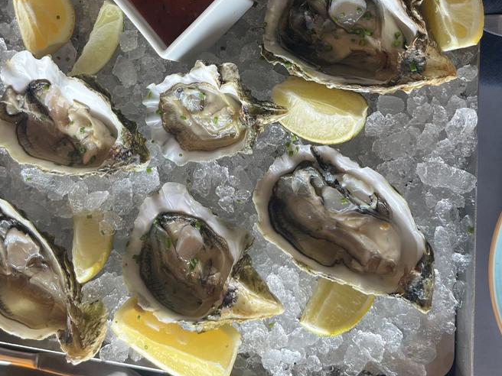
Question: Need depth of the lime wedge at pixel x=320, y=111 from the camera. Give it in m.
Answer: 0.490 m.

Question: Say how far the metal knife at pixel x=40, y=363 is from the yellow fruit slice at pixel x=178, y=347. Give it in m.
Answer: 0.142 m.

Question: Estimate the distance between the camera and the metal knife at pixel x=40, y=363. Give it in m.
Answer: 0.584 m.

Question: narrower than 0.05 m, the lime wedge at pixel x=320, y=111?
Answer: Yes.

Question: Can u tell how long the yellow fruit slice at pixel x=178, y=347 is
Give it in m.
Answer: 0.072 m.

Question: Looking at this photo, what's the depth of the yellow fruit slice at pixel x=178, y=347? Give it in m.
Answer: 0.488 m.

Question: Length of the lime wedge at pixel x=320, y=111 (longest side)? Give it in m.
Answer: 0.054 m.

